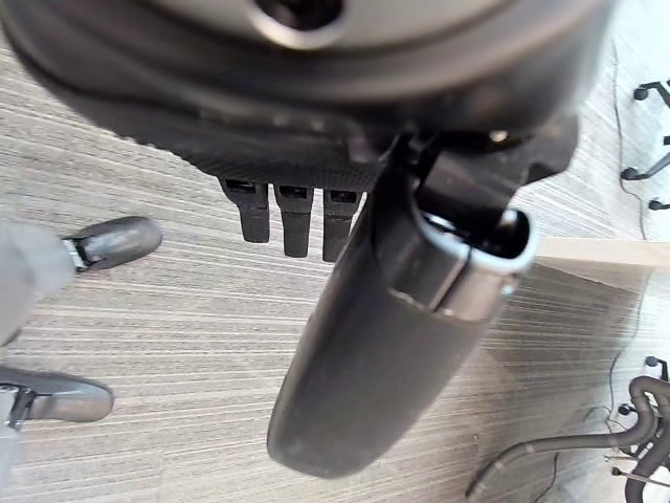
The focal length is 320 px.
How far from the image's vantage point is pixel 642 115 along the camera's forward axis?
4.249 ft

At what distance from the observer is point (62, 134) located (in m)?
0.466

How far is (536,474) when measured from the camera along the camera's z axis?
122.4 cm

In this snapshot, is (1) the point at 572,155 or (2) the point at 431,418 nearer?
(1) the point at 572,155

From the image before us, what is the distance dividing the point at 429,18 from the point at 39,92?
2.137 ft

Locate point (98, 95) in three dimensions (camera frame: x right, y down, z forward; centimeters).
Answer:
(-3.8, -2.6, 4.8)

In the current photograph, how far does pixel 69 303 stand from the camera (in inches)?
20.83

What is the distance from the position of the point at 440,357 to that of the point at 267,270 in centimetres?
62.0

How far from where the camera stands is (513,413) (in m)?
1.115

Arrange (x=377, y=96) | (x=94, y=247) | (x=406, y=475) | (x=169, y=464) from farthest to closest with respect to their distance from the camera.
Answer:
1. (x=406, y=475)
2. (x=169, y=464)
3. (x=94, y=247)
4. (x=377, y=96)

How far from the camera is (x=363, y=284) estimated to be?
0.060m

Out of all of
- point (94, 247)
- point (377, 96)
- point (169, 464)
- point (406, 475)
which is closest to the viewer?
point (377, 96)

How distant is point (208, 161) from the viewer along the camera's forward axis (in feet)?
0.225

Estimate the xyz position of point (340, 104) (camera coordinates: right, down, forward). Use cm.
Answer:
(-0.1, -2.4, 4.7)

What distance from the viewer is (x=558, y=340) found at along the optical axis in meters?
1.180

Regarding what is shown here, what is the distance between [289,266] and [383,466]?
0.623 metres

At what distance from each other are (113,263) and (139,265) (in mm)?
69

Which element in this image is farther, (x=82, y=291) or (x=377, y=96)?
(x=82, y=291)

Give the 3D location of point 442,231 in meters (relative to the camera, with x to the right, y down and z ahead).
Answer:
(0.019, -0.007, 0.064)

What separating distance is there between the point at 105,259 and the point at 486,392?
1.068 metres

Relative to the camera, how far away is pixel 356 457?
0.076 m

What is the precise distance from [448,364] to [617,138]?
1626 millimetres
